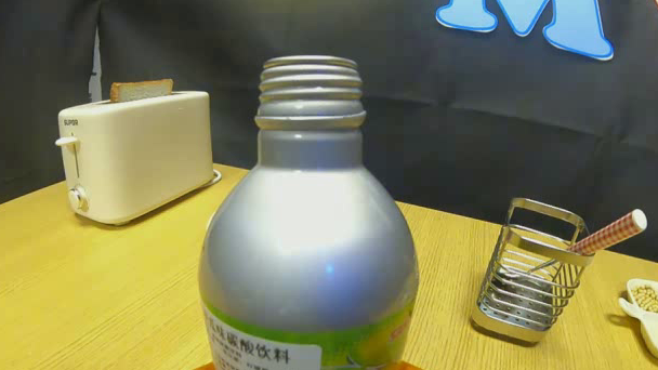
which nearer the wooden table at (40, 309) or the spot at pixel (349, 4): wooden table at (40, 309)
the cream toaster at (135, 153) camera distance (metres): 0.395
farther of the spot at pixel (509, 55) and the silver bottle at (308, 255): spot at pixel (509, 55)
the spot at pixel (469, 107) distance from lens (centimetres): 52.4
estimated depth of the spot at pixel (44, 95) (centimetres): 68.7
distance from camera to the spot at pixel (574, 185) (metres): 0.468
